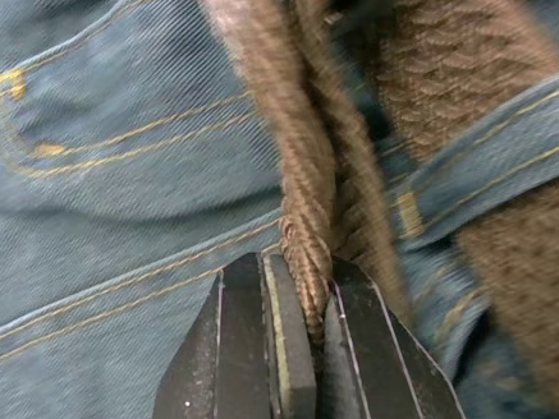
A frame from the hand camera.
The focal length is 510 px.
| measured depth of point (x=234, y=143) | 14 cm |
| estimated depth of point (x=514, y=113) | 9 cm |
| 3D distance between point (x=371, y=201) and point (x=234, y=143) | 5 cm |
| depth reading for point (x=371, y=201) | 9 cm |
